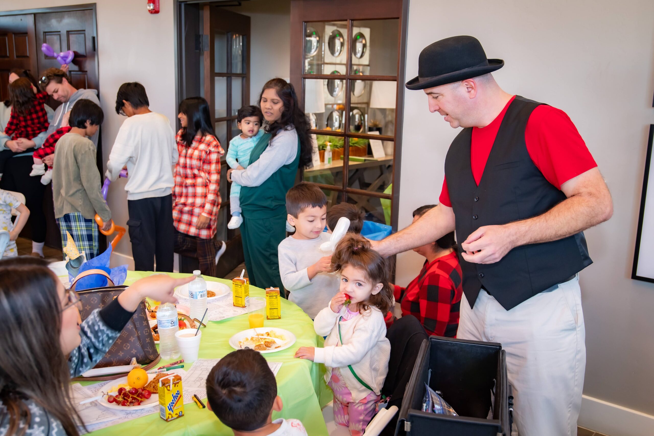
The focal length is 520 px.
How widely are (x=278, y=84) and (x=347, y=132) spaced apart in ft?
1.97

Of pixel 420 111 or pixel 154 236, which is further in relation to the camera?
pixel 154 236

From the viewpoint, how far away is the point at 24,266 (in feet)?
3.63

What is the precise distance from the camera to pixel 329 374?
80.2 inches

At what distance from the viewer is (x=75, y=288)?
1821 mm

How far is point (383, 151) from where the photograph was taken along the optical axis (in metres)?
3.34

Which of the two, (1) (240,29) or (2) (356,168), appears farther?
(1) (240,29)

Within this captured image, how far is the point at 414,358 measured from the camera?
1804mm

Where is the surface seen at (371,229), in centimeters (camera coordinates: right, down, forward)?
(26, 7, 308)

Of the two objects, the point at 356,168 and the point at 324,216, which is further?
the point at 356,168

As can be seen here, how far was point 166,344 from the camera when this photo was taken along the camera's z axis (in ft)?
5.65

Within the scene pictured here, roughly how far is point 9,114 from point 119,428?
4.67m

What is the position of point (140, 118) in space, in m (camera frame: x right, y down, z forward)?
(-1.28, -0.68, 3.56)

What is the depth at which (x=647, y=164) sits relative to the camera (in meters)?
2.36

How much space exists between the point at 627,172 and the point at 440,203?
106cm

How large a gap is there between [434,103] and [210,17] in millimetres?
2956

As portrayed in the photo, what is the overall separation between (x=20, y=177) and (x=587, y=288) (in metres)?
4.89

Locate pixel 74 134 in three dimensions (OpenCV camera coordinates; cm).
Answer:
(-177, -58, 365)

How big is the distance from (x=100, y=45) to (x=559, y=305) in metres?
4.53

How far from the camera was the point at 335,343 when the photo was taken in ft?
6.42

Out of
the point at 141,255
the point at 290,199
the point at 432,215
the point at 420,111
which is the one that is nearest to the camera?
the point at 432,215

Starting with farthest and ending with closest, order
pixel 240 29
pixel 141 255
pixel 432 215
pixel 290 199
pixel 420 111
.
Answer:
pixel 240 29 → pixel 141 255 → pixel 420 111 → pixel 290 199 → pixel 432 215

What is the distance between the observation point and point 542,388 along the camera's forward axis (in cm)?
164
